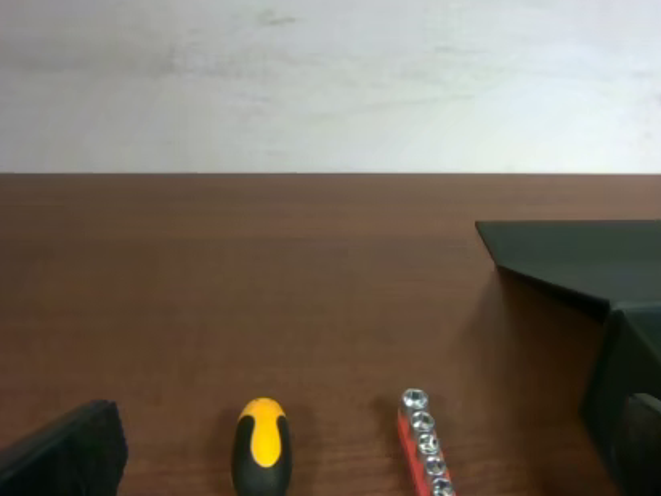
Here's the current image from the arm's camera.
The range from the camera to the spot at <146, 81> is 58.0 cm.
The spot at <656, 439> lies at a distance from the spot at <146, 81> of about 59.9 cm.
When the spot at <401, 214> and the spot at <417, 349> are compared by distance to the camera, the closer is the spot at <417, 349>.
The Euclidean distance from the spot at <417, 349> to the spot at <401, 214> measures 21.1 cm.
A string stretched from the spot at <97, 414> to the spot at <491, 299> would measure 37.3 cm.
The range from the camera to the spot at <656, 439> is 7.9 cm.
In this image, the depth of the spot at <491, 299> is roughly 42.1 cm.
